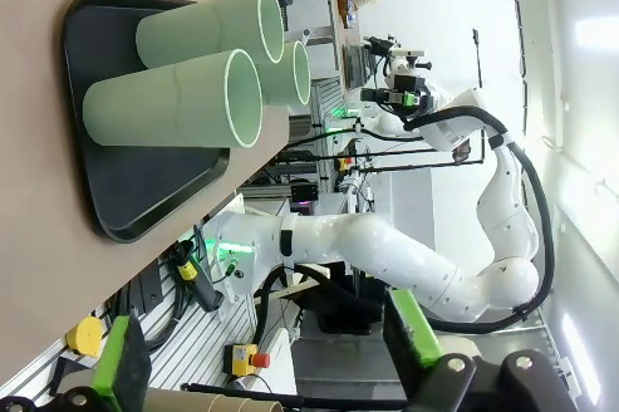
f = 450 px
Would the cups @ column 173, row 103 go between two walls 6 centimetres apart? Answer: no
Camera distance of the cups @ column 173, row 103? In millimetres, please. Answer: 369 millimetres
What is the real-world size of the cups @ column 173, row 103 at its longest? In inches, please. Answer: 6.6 inches
